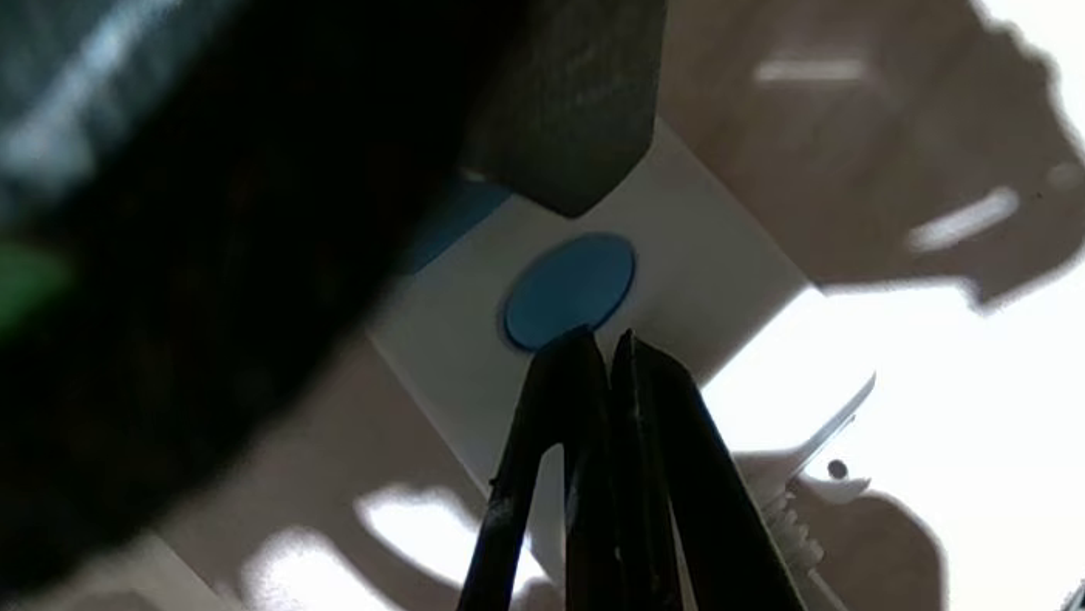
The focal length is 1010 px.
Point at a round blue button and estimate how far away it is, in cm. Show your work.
Position in the image: (571, 288)
Endpoints: (501, 315), (634, 264)
Apparent size = √((634 - 501)² + (315 - 264)²) = 142 px
Actual size ≈ 2.1 cm
Depth = focal length · actual size / apparent size = 1010 · 2.1 / 142 = 14.9 cm
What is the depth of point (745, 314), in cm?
13.4
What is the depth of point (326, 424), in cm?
16.9
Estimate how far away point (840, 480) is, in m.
0.157
